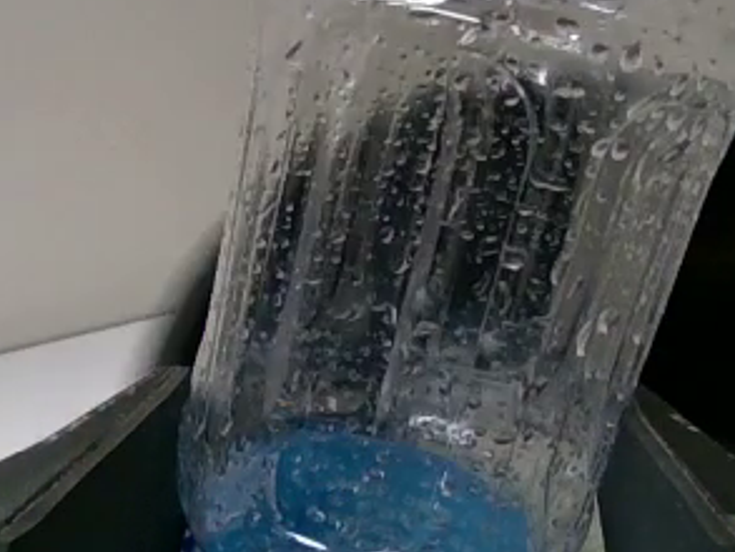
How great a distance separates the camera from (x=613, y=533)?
0.432ft

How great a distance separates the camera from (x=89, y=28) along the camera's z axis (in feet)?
1.48

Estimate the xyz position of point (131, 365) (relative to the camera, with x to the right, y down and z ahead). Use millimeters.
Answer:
(-147, 56, 629)

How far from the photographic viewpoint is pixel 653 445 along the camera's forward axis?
4.38 inches

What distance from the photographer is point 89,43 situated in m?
0.46

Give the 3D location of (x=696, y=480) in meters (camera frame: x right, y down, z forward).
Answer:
(0.034, 0.021, 0.098)

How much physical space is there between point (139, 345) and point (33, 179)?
0.15m

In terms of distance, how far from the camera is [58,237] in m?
0.57

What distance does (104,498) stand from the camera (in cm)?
11.0

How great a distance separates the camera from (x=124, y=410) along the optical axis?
0.420 feet

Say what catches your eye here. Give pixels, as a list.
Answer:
- blue-label bottle (462, 307)

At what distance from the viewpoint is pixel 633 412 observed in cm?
12.4
